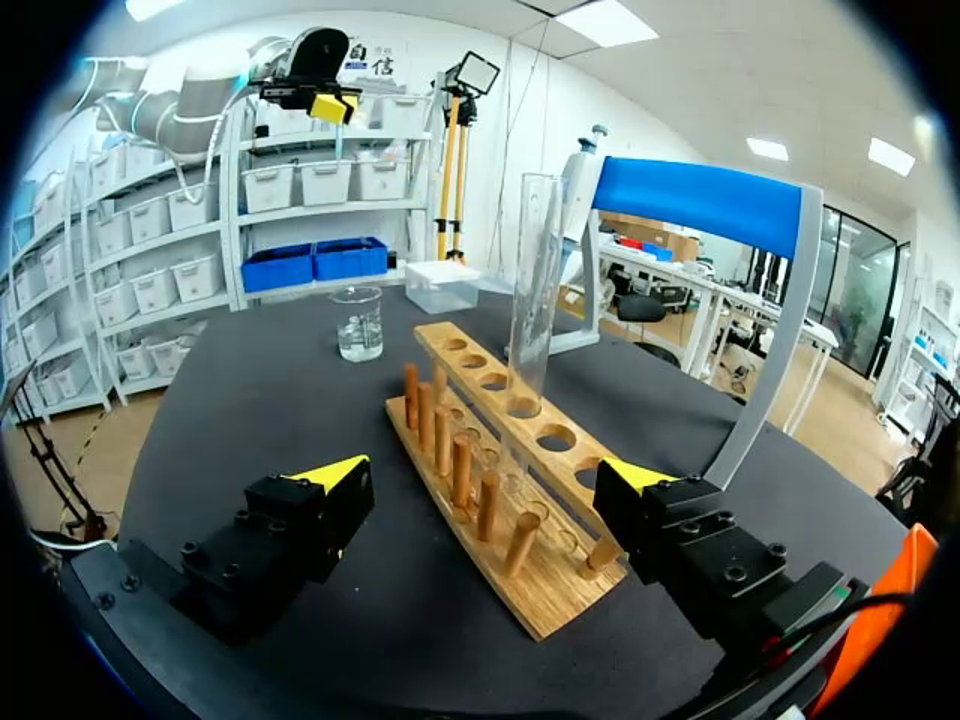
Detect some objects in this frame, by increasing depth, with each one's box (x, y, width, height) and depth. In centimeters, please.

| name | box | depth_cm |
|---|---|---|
| wooden test tube rack | [386, 322, 240, 318] | 14.8 |
| glass beaker | [332, 286, 50, 77] | 35.6 |
| clear plastic box | [405, 261, 77, 53] | 52.6 |
| white storage bin | [243, 164, 53, 49] | 117.3 |
| white storage bin | [300, 160, 52, 46] | 128.1 |
| blue plastic bin | [242, 243, 72, 49] | 136.2 |
| black chair | [618, 294, 62, 74] | 143.1 |
| white storage bin | [352, 159, 58, 42] | 145.4 |
| blue plastic bin | [314, 237, 74, 43] | 154.6 |

